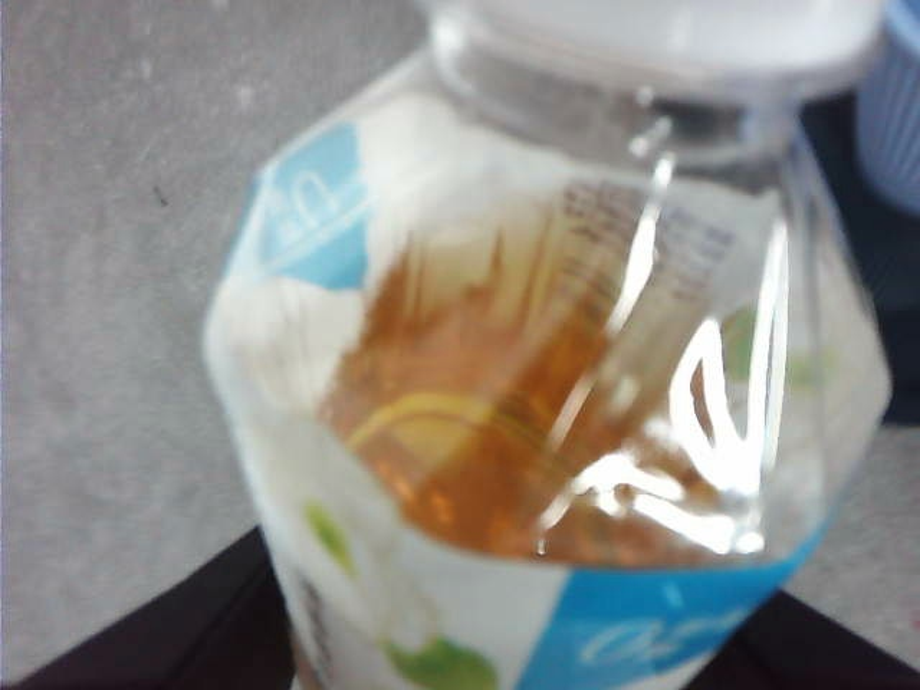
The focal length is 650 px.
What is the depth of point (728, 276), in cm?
21.4
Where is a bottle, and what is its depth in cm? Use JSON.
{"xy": [551, 377], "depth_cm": 20.4}
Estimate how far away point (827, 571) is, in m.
0.225
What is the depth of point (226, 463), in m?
0.336
